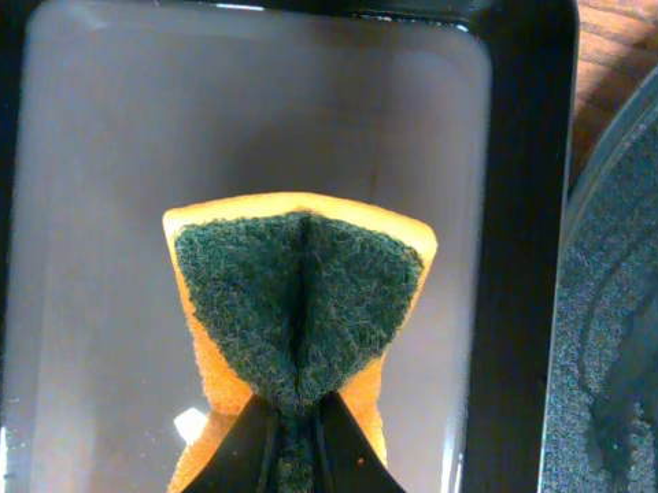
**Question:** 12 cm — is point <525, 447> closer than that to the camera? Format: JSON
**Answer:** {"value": false}

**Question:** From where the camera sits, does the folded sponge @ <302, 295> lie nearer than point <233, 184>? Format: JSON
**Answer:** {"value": true}

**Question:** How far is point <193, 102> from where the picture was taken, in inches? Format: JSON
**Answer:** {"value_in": 6.4}

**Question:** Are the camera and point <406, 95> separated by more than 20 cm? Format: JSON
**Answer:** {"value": false}

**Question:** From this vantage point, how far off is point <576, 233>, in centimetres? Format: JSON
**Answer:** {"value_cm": 17.3}

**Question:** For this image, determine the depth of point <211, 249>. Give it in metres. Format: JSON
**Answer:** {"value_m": 0.087}

